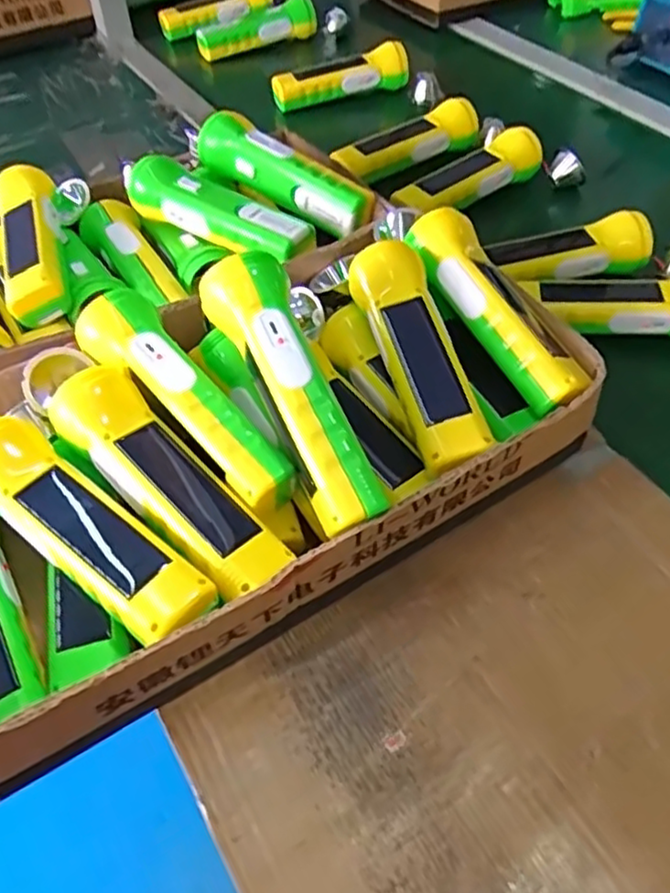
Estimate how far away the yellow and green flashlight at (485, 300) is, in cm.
46.6
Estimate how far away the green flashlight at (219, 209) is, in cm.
56.8
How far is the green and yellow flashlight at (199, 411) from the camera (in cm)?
41.4
